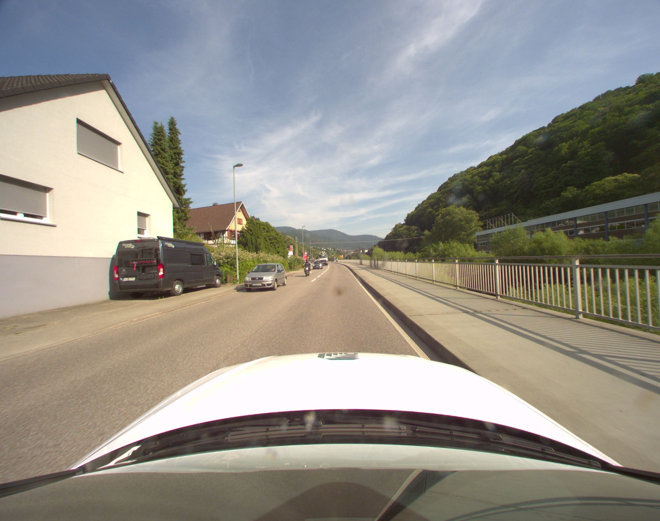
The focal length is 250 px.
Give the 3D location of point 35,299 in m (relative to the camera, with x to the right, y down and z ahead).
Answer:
(-9.36, 1.23, 7.71)

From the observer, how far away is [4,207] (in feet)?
23.8

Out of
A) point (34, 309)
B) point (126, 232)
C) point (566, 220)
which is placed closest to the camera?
point (34, 309)

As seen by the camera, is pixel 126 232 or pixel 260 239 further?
pixel 260 239

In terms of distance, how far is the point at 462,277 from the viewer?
9090 millimetres

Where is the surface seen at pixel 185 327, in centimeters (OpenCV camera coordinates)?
(-355, 160, 587)

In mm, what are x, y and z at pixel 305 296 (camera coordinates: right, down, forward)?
(-1226, 1548, 10280)

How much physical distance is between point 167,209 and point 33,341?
1088 centimetres

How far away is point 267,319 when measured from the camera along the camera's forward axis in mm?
6443

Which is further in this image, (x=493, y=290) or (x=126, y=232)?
(x=126, y=232)

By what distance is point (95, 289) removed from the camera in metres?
9.72

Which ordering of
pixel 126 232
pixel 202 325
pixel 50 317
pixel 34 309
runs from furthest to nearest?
1. pixel 126 232
2. pixel 34 309
3. pixel 50 317
4. pixel 202 325

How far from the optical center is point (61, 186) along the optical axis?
28.4 feet

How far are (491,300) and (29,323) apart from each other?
1244 cm

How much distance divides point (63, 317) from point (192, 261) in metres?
5.18

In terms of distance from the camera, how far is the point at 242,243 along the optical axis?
39221 millimetres

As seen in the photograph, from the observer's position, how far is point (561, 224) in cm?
6051

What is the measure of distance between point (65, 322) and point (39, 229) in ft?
12.7

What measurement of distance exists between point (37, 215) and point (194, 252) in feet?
16.7

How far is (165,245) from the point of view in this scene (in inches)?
403

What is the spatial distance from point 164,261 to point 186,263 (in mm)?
1505

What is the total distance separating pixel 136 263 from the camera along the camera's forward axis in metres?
9.67
